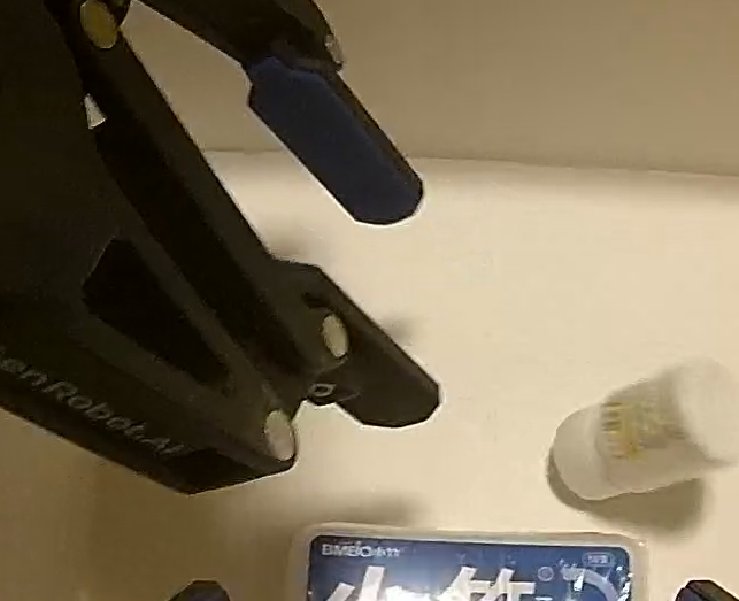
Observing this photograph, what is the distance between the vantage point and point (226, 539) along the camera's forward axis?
0.582ft

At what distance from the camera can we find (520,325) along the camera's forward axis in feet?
0.657

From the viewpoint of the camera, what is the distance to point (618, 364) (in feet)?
0.637

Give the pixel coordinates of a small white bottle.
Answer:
(648, 445)

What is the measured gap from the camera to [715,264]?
0.207m

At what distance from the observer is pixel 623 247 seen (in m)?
0.210

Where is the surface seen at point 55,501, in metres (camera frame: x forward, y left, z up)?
(0.180, 0.071, -0.044)

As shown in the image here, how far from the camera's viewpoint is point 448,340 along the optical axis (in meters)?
0.199

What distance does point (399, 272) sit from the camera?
20.8cm

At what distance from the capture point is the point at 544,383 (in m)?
0.193
